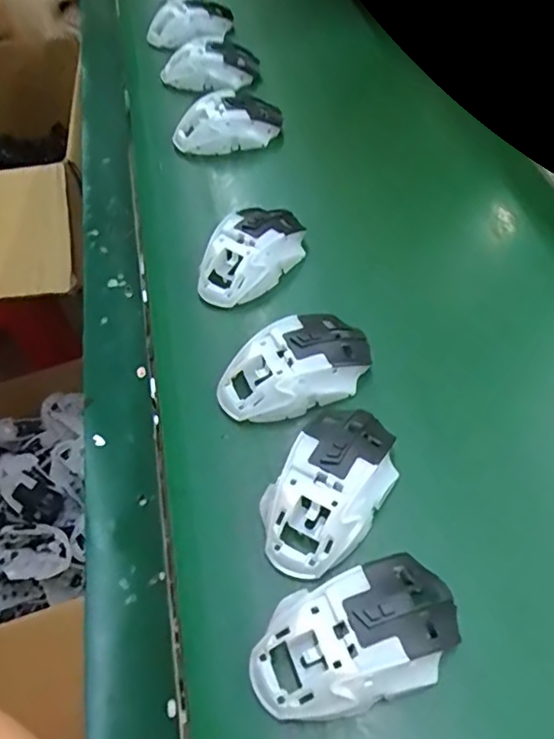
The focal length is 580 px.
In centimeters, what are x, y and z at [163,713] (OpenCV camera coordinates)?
(-6.0, 18.3, 31.0)

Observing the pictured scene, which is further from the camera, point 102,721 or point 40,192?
point 40,192

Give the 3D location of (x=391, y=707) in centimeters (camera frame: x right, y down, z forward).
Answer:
(6.1, 18.0, 31.2)

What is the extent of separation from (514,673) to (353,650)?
172 mm

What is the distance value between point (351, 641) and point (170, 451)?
0.179 m

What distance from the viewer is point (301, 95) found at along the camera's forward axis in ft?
2.249

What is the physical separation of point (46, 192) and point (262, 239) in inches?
15.44

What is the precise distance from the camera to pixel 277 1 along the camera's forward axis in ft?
2.794

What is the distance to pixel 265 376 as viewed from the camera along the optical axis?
412 millimetres

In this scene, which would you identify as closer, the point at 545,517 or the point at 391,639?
the point at 391,639

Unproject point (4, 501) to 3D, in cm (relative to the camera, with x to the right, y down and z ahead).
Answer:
(-37.6, 18.3, 80.6)

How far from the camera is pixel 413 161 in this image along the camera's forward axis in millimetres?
637

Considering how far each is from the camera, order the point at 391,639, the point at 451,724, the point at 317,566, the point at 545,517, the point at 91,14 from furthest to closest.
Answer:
the point at 91,14
the point at 545,517
the point at 451,724
the point at 317,566
the point at 391,639

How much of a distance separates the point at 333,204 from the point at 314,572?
411 millimetres

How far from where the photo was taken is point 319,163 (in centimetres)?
63.8

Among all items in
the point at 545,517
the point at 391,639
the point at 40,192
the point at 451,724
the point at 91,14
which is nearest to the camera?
the point at 391,639

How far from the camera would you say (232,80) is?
697 mm

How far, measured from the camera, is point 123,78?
0.724m

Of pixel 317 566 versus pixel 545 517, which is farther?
pixel 545 517

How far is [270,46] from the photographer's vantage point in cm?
75.8

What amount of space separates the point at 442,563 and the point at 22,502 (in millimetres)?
585

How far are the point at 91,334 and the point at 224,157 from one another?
258 millimetres

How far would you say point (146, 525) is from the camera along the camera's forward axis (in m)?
0.375
